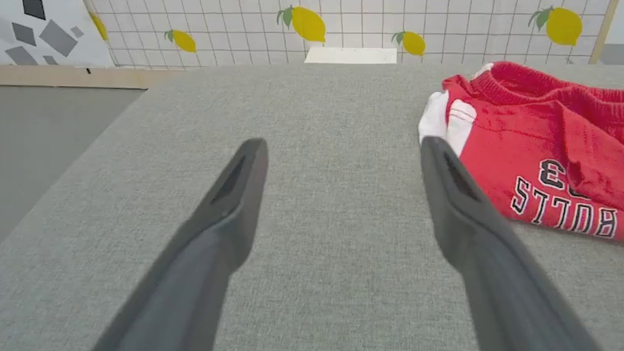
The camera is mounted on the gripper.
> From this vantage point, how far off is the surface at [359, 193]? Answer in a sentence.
It's 27.9 centimeters away.
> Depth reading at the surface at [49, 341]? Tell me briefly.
Around 23.3 centimeters.
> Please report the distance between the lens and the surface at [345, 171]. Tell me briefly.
About 29.6 centimeters.
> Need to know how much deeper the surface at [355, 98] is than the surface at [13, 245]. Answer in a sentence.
That's about 7.2 centimeters.
